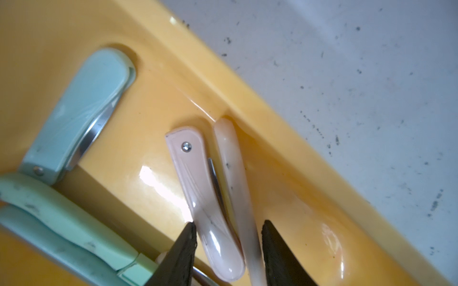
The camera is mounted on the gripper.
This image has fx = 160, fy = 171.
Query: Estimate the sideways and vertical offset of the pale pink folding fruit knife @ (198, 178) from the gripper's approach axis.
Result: It's 1.7 cm left and 2.9 cm up in the gripper's frame.
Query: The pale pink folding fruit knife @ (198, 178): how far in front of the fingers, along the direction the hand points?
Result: Around 1.0 cm forward.
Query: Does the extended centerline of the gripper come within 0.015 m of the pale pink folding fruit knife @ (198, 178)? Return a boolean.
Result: false
